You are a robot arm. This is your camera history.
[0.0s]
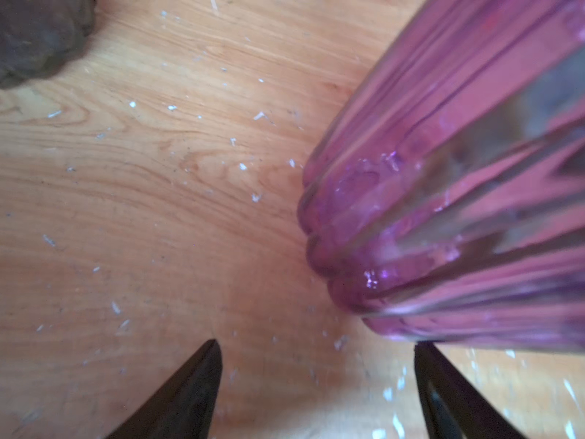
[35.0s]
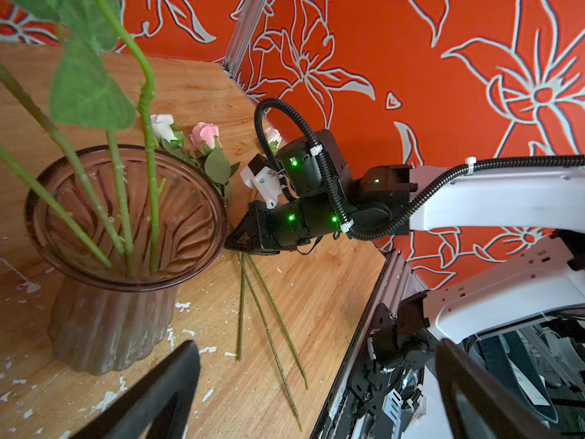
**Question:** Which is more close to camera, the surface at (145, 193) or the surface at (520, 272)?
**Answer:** the surface at (145, 193)

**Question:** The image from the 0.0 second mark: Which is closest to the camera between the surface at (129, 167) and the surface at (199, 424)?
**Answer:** the surface at (199, 424)

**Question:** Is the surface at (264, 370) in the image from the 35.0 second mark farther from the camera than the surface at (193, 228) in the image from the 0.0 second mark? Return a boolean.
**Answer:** true

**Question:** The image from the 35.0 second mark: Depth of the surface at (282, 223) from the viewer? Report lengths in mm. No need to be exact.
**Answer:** 343 mm

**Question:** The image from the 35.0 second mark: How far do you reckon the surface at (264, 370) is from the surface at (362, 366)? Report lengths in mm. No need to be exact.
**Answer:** 185 mm

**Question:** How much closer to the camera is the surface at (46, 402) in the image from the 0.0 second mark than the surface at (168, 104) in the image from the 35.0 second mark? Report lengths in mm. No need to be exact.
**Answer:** 422 mm

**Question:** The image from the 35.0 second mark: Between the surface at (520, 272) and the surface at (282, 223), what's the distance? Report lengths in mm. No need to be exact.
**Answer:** 303 mm

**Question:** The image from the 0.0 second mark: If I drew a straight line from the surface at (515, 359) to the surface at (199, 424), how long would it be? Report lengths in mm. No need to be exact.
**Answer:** 165 mm

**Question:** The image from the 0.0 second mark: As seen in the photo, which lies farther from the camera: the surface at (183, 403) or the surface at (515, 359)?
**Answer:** the surface at (515, 359)

